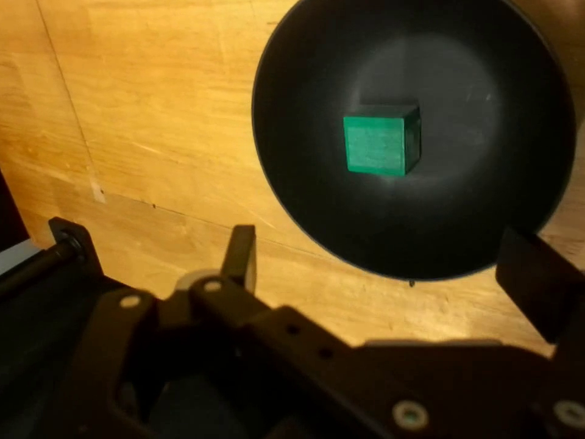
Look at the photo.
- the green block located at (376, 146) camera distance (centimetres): 27.7
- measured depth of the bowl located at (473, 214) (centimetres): 27.5
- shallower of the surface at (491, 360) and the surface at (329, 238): surface at (491, 360)
